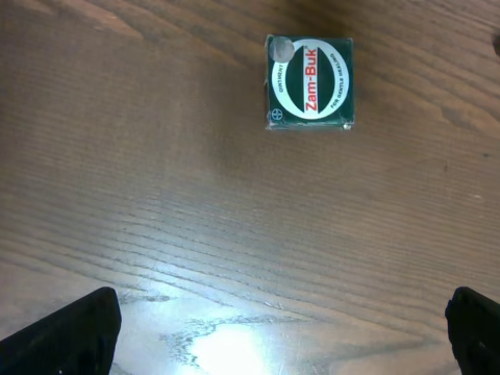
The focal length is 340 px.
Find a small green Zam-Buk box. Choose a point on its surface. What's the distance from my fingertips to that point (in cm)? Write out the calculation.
Where the fingertips would meet: at (278, 308), depth ≈ 9.5 cm
Small green Zam-Buk box: at (310, 61), depth ≈ 23.7 cm
Ahead = object depth - fingertip depth = 23.7 - 9.5 = 14.2 cm
Right of the fingertips ≈ 2.1 cm
Down from the fingertips ≈ -12.3 cm
Straight-line distance = √(ahead² + right² + down²) = √(14.2² + 2.1² + (-12.3)²) = 18.9 cm
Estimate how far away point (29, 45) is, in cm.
23.5
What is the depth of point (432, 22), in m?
0.276
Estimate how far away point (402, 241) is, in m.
0.278
